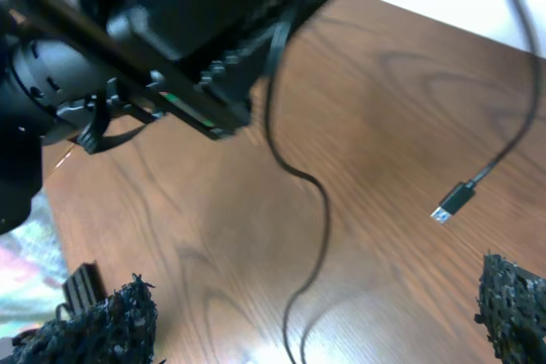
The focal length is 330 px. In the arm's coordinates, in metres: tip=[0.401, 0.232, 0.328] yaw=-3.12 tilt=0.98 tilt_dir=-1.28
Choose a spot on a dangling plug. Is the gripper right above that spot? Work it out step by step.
Dangling plug: pixel (451, 205)
Going straight down, the gripper lands at: (413, 343)
Offset right in the image ≈ 0.068 m
Offset up in the image ≈ 0.151 m
Image right, in the arm's axes = (cos(yaw), sin(yaw)) = (cos(-3.12), sin(-3.12)) = (-1.000, -0.022)
Image up, in the arm's axes = (-sin(yaw), cos(yaw)) = (0.022, -1.000)
Move = offset right · image right + offset up · image up = 0.068 · (-1.000, -0.022) + 0.151 · (0.022, -1.000) = (-0.065, -0.152) m
New position = tip + move = (0.401, 0.232) + (-0.065, -0.152) = (0.336, 0.080) m
Length of the move = √((-0.065)² + (-0.152)²) = 0.165 m
Lined up (within 0.02 m)? 0.165 ≥ 0.02, so no
